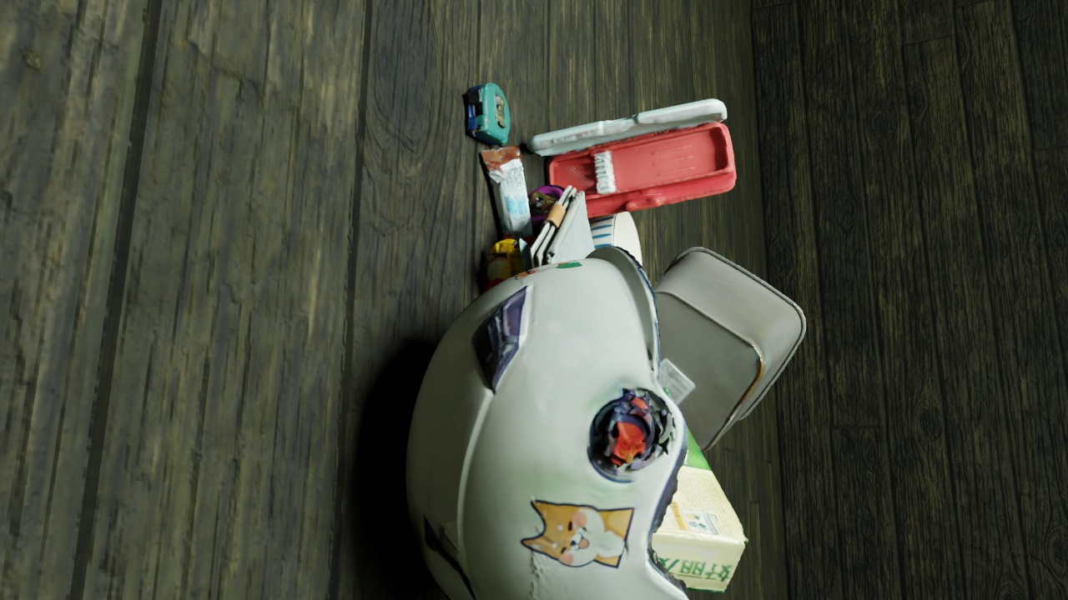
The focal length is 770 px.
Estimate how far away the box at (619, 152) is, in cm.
79.3
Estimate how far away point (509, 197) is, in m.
0.71
